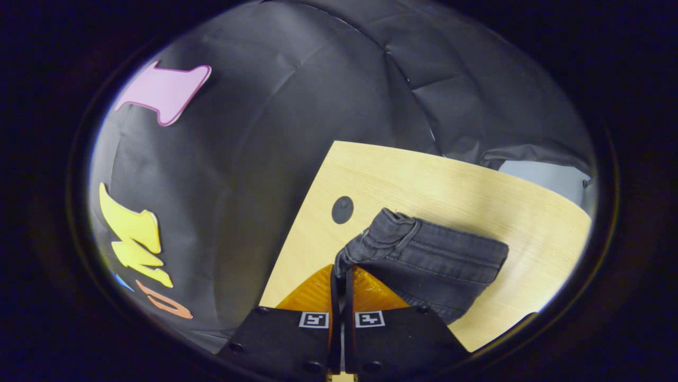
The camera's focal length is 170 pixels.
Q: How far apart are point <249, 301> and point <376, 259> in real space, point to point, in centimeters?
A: About 63.4 cm, straight-line.
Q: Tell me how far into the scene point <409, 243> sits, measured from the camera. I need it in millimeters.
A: Approximately 150 mm.
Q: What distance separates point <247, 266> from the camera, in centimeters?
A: 41.1 cm from the camera.
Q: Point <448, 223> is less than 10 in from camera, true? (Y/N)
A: Y
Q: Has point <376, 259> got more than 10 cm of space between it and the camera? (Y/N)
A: Y
